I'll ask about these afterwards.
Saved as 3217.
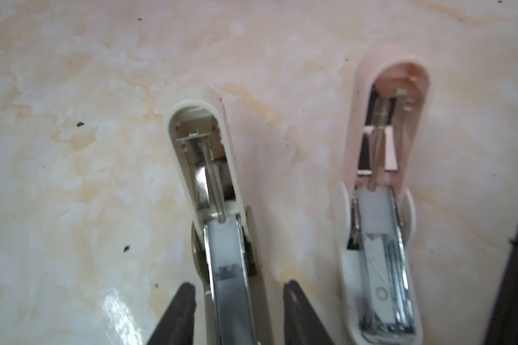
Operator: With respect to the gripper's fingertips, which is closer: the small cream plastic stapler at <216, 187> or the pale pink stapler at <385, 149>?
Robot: The small cream plastic stapler
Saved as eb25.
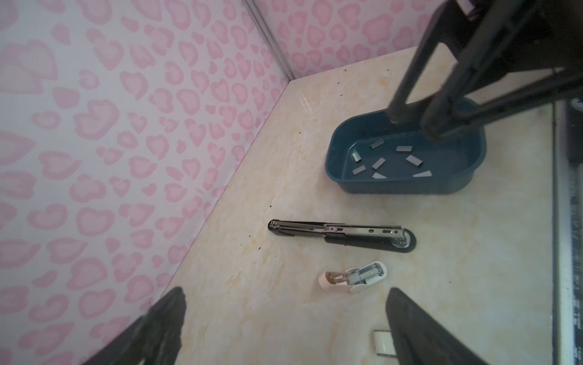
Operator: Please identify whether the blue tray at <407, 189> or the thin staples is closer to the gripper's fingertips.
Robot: The blue tray
